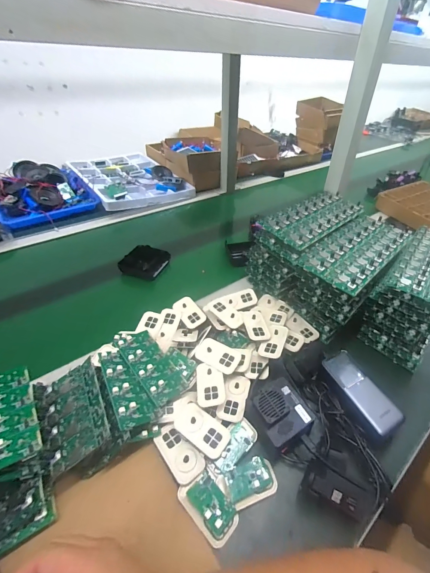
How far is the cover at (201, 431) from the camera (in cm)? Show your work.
Edges: (177, 409), (224, 449)
Actual size ≈ 8.5 cm
Size in pixels = √((224 - 177)² + (449 - 409)²) = 62 px
Focal length ≈ 290 px
Depth = focal length · actual size / size in pixels = 290 · 8.5 / 62 = 39.8 cm
